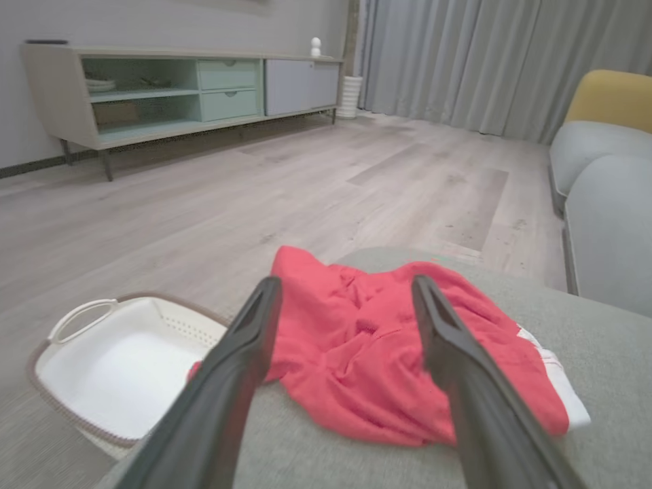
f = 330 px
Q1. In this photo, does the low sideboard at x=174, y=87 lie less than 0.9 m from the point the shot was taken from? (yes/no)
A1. No.

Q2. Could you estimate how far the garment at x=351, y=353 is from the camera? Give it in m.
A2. 0.24 m.

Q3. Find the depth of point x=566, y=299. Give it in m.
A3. 0.34 m.

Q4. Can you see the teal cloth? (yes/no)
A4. No.

